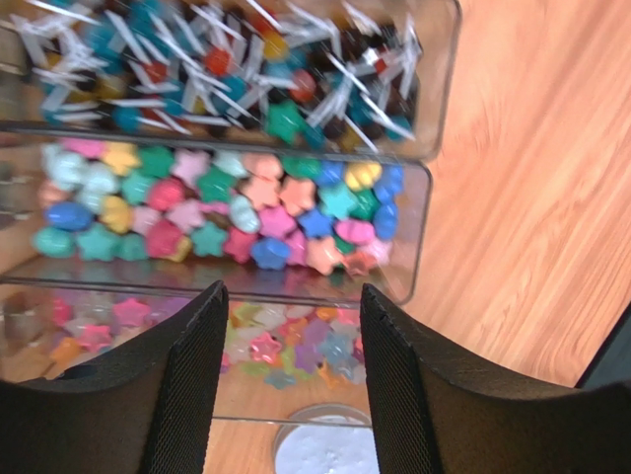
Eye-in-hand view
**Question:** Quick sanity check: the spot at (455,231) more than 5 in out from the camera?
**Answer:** Yes

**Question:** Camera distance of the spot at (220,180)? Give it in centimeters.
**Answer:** 24.9 cm from the camera.

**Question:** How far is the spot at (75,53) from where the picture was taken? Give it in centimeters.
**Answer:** 22.8 cm or so.

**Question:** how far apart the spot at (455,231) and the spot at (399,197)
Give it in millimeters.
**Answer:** I'd say 47 mm.

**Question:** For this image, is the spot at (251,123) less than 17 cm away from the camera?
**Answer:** No

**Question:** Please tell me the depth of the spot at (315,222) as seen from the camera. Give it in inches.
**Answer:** It's about 10.5 in away.

